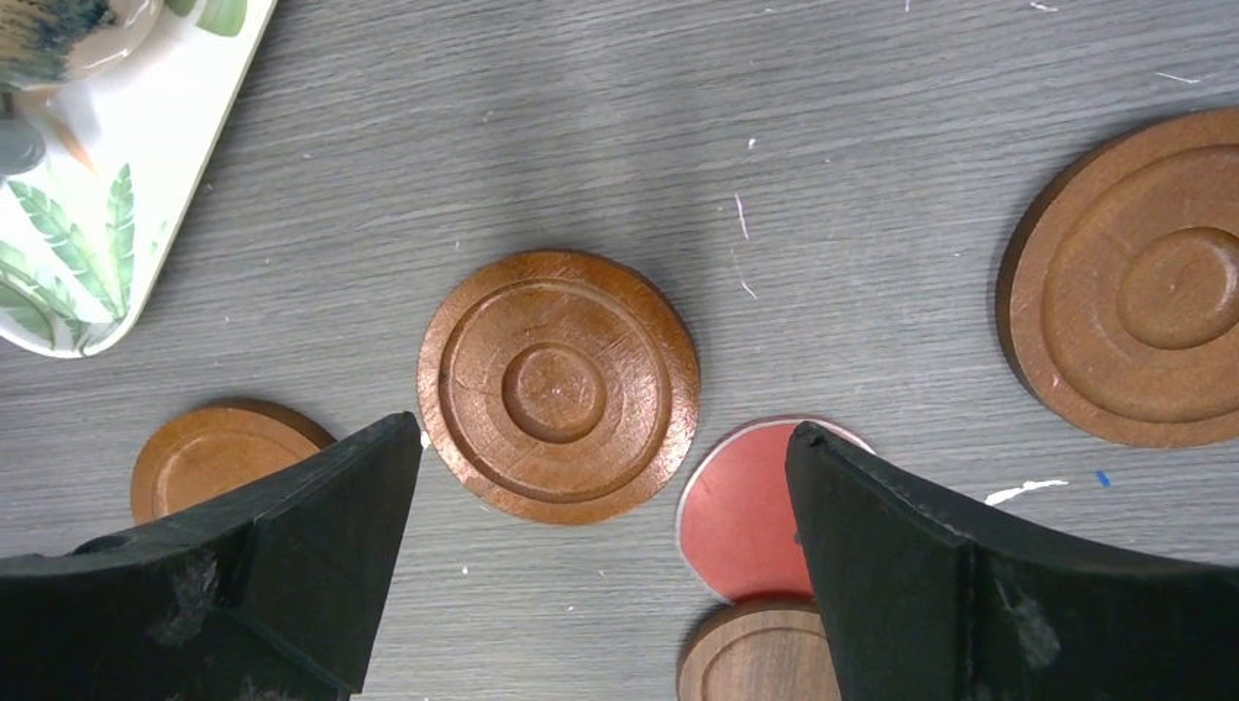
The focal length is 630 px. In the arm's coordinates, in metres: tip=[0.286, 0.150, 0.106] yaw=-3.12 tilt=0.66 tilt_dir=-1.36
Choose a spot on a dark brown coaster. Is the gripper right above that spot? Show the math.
Dark brown coaster: pixel (1121, 266)
Spot straight below the gripper: (636, 355)
Error right in the picture: about 0.159 m
Error up in the picture: about 0.034 m
Picture right, in the arm's axes = (cos(yaw), sin(yaw)) = (cos(-3.12), sin(-3.12)) = (-1.000, -0.022)
Picture up, in the arm's axes = (-sin(yaw), cos(yaw)) = (0.022, -1.000)
Move = error right * picture right + error up * picture up = 0.159 * (-1.000, -0.022) + 0.034 * (0.022, -1.000) = (-0.158, -0.037) m
New position = tip + move = (0.286, 0.150) + (-0.158, -0.037) = (0.128, 0.113) m
Distance to move = sqrt((-0.158)^2 + (-0.037)^2) = 0.162 m
Lined up (within 0.02 m)? 0.162 >= 0.02, so no
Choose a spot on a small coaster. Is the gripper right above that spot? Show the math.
Small coaster: pixel (234, 441)
Spot straight below the gripper: (636, 355)
Error right in the picture: about -0.172 m
Error up in the picture: about -0.043 m
Picture right, in the arm's axes = (cos(yaw), sin(yaw)) = (cos(-3.12), sin(-3.12)) = (-1.000, -0.022)
Picture up, in the arm's axes = (-sin(yaw), cos(yaw)) = (0.022, -1.000)
Move = error right * picture right + error up * picture up = -0.172 * (-1.000, -0.022) + (-0.043) * (0.022, -1.000) = (0.171, 0.047) m
New position = tip + move = (0.286, 0.150) + (0.171, 0.047) = (0.457, 0.197) m
Distance to move = sqrt(0.171^2 + 0.047^2) = 0.177 m
Lined up (within 0.02 m)? 0.177 >= 0.02, so no
